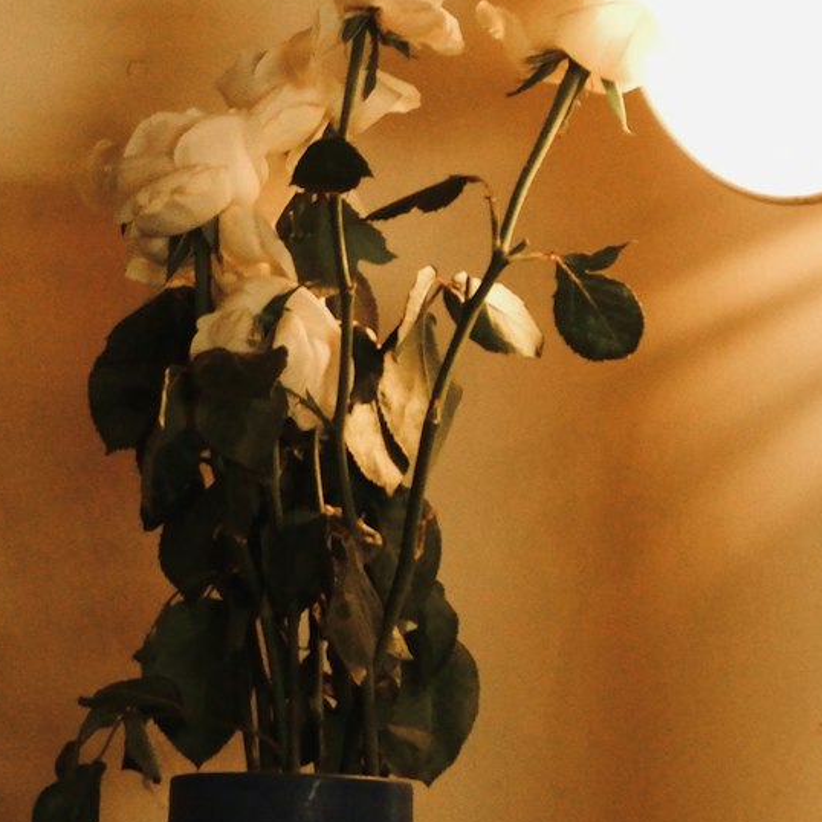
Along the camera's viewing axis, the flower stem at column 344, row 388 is 1.39 metres out.
